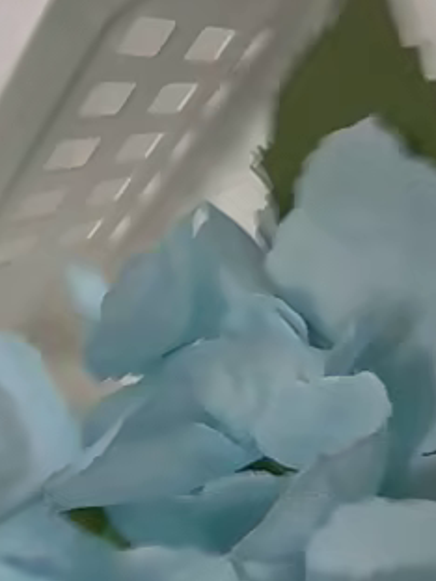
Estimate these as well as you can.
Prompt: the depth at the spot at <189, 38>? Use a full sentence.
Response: The z-distance from the camera to the spot at <189, 38> is 26.5 centimetres.

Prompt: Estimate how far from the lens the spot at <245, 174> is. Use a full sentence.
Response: Along the camera's viewing axis, the spot at <245, 174> is 32.1 centimetres out.

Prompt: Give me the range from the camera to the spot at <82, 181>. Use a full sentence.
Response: Looking through the camera, the spot at <82, 181> is about 29.1 centimetres away.

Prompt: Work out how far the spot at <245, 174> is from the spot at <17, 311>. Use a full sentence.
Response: The Euclidean distance from the spot at <245, 174> to the spot at <17, 311> measures 11.6 centimetres.

